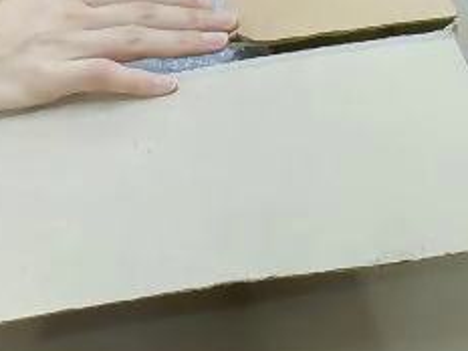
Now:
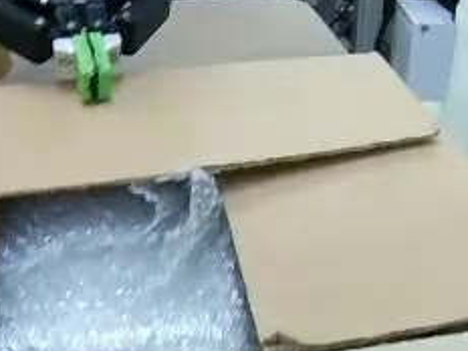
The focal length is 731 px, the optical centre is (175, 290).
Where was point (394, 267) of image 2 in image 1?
out of view
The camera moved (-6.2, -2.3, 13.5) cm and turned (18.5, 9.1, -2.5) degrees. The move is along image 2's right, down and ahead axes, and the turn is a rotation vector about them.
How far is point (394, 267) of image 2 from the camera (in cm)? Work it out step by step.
Match in image 1: out of view, so can't triangulate
Depth ~ 28.1 cm
